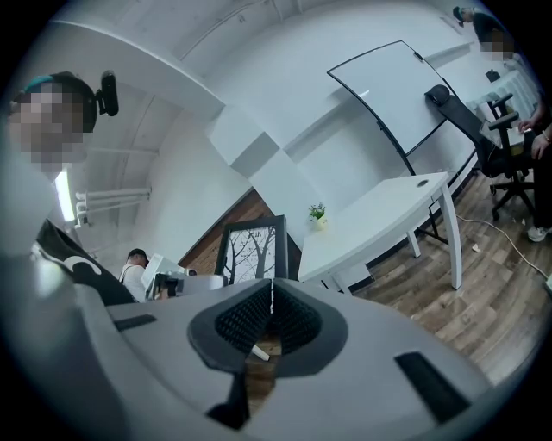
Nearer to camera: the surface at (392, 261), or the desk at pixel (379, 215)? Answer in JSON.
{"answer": "desk at pixel (379, 215)"}
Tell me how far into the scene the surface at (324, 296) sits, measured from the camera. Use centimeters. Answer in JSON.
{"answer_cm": 7.3}
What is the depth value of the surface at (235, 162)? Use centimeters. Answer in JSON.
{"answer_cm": 100.1}
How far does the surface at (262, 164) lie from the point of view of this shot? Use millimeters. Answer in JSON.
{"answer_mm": 1089}
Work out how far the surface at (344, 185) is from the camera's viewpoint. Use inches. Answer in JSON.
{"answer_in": 42.7}
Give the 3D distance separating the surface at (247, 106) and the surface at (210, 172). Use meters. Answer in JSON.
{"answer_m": 0.797}
